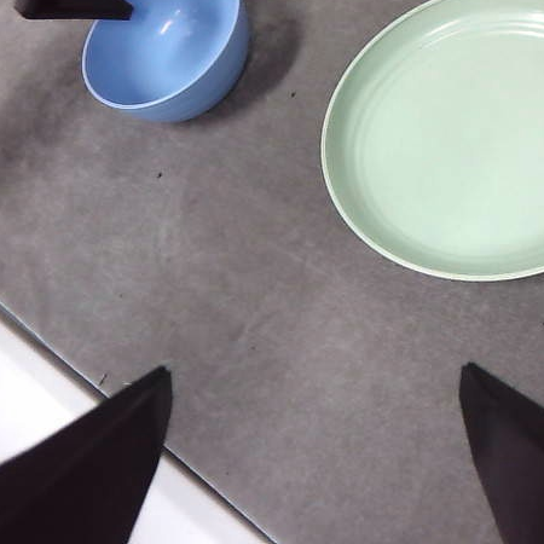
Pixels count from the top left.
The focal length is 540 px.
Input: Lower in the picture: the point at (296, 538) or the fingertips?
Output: the point at (296, 538)
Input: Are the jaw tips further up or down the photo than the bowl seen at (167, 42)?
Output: down
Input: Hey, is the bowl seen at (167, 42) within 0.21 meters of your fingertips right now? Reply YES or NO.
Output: NO
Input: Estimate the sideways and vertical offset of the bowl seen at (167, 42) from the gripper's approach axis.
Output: left 0.127 meters / up 0.070 meters
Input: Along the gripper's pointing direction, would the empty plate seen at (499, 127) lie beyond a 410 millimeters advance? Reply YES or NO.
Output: NO
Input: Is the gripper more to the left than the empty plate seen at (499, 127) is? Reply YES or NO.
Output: YES
